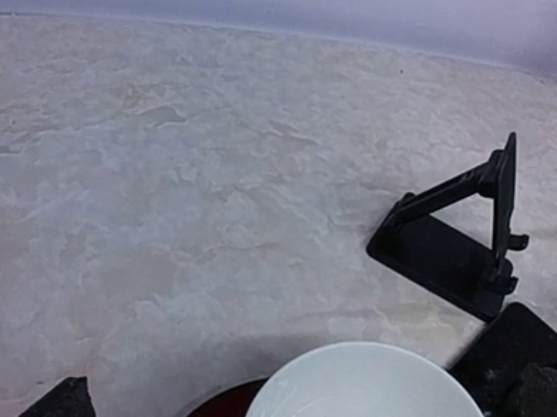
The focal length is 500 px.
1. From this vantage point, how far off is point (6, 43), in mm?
Estimated at 473mm.
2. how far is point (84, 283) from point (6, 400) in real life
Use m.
Straight line: 0.093m.
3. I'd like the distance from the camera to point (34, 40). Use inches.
I'd estimate 19.2in.
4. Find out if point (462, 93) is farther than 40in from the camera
no
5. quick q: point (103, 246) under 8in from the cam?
no
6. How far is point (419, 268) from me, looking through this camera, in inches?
That's 14.5in.
